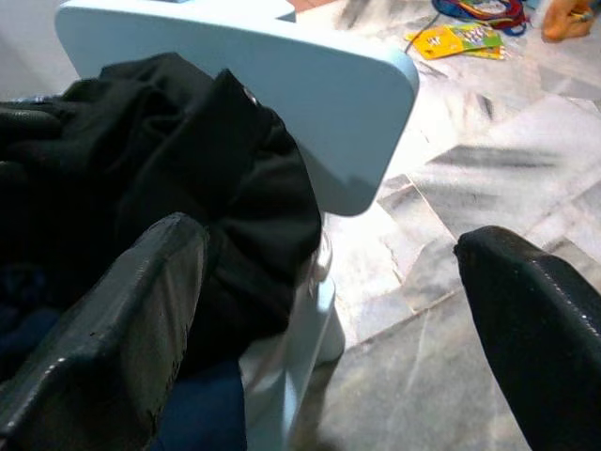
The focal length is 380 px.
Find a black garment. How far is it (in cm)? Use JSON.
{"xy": [155, 140], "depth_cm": 22.9}
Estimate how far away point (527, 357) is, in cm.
7.2
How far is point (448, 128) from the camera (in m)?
1.081
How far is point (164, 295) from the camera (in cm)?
7.2
